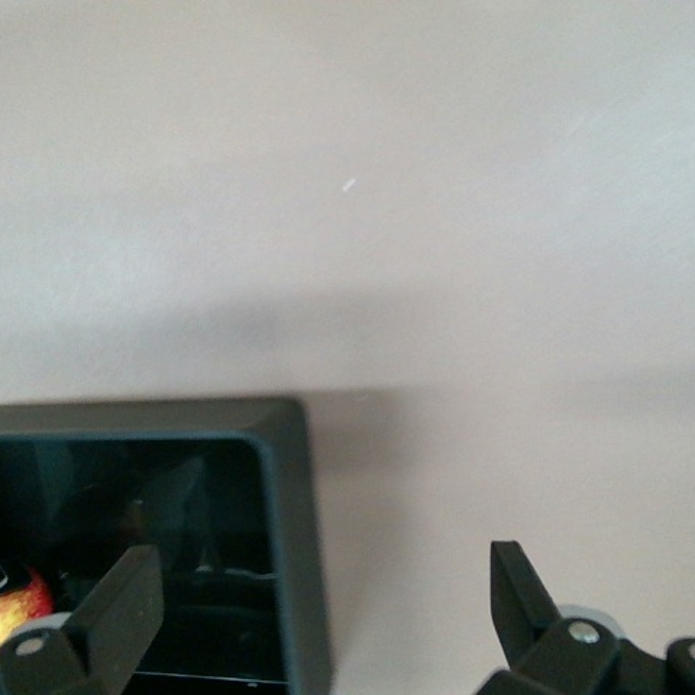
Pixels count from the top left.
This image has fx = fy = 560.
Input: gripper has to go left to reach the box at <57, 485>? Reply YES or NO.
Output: YES.
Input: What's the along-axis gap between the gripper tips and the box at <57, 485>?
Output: 9.3 in.
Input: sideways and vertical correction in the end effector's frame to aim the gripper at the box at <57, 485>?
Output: Left: 8.3 in, down: 2.6 in.
